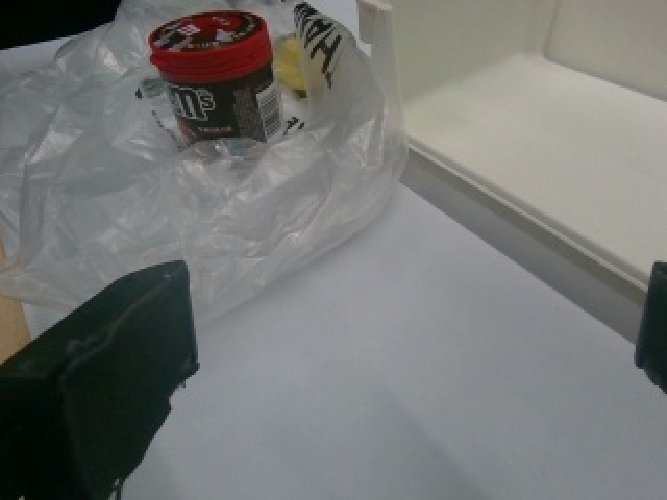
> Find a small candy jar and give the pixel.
x=217, y=78
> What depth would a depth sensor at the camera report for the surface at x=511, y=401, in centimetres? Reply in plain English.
It's 16.5 cm away.
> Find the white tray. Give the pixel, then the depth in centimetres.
x=603, y=136, 27.6 cm
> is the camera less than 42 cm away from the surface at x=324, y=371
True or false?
True.
